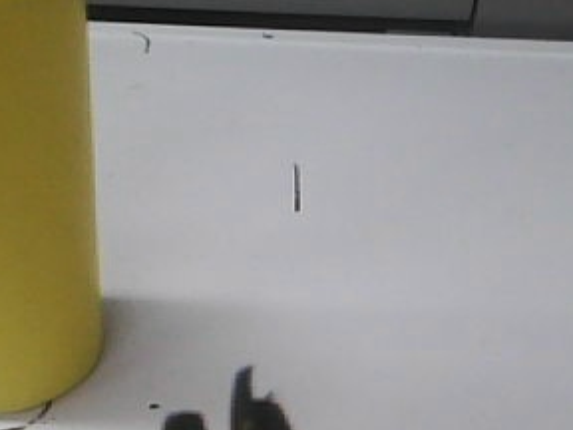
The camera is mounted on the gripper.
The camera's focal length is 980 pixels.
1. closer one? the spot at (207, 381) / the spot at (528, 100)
spot at (207, 381)
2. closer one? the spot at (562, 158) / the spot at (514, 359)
spot at (514, 359)
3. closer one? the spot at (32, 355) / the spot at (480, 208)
spot at (32, 355)
